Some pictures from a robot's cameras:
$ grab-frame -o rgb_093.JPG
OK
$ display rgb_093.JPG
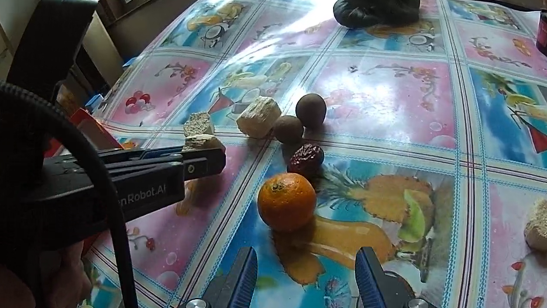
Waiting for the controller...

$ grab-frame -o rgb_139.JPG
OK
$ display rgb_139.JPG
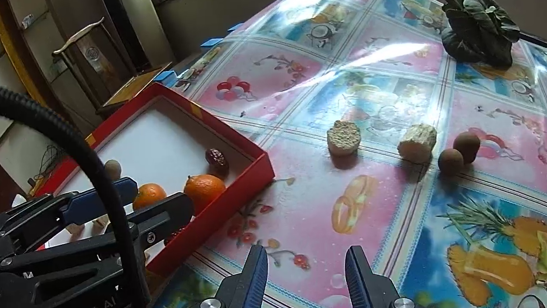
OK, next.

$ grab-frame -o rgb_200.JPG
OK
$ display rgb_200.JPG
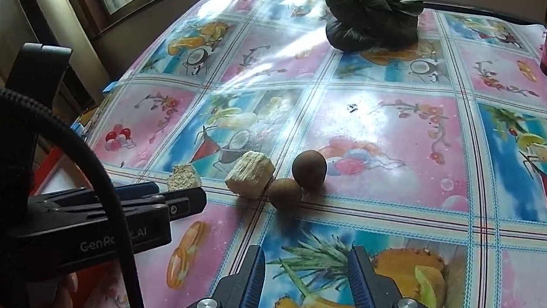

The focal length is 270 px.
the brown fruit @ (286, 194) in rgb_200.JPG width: 0.02 meters
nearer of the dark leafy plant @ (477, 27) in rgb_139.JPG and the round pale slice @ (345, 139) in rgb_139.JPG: the round pale slice
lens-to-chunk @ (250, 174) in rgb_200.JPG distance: 0.18 meters
